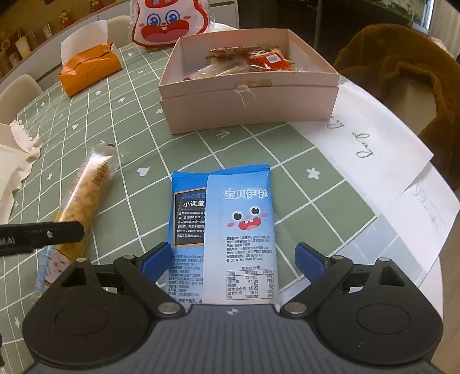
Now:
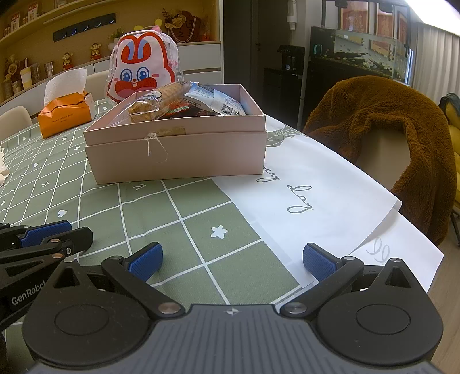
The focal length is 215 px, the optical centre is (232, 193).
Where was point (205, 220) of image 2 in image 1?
[299, 163]
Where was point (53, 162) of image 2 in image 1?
[98, 120]
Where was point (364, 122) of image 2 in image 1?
[394, 69]
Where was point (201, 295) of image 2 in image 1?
[315, 226]
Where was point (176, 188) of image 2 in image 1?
[262, 134]
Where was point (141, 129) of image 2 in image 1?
[228, 80]
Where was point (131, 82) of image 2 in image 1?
[160, 26]
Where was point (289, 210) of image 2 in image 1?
[358, 155]
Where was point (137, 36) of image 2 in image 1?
out of view
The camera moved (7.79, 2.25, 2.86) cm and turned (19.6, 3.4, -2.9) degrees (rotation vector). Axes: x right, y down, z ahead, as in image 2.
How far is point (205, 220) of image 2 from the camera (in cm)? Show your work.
Same point in image 1: (299, 163)
Lens distortion: small
Without the rotation = (299, 163) rotated by (-19.6, -3.4, 2.9) degrees = (285, 240)
Shift in x = 285 - 205 = 80 px
Pixels from centre = 285 - 232 = 53 px
Depth = (focal length * move right - pixels from centre * move ahead) / shift = (215 * 7.79 - 53 * 2.86) / 80 = (1674.85 - 151.58) / 80 = 1523.27 / 80 = 19.0 cm
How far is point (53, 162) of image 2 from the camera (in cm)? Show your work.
Same point in image 1: (98, 120)
Lens distortion: too large to triangulate
Depth: about 27.9 cm
